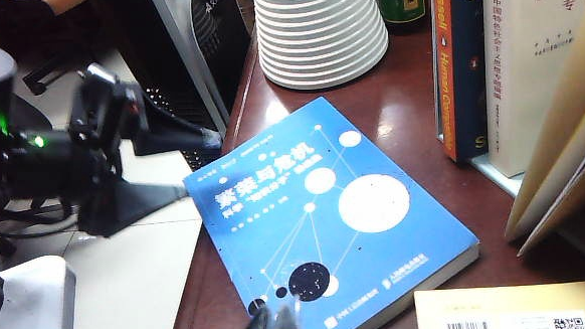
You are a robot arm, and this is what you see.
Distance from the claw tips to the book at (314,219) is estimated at 30.0 centimeters.
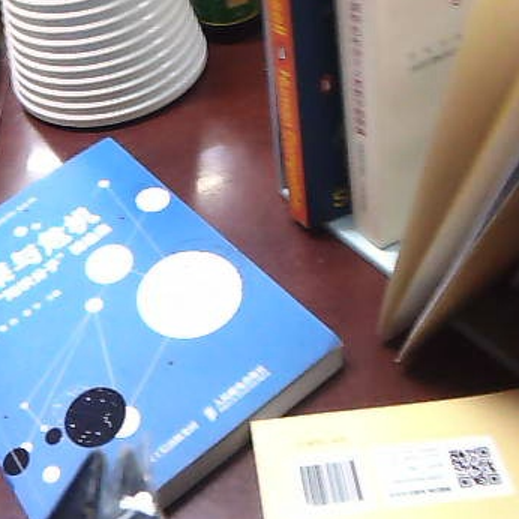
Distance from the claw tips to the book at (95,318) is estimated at 30.2 centimeters.
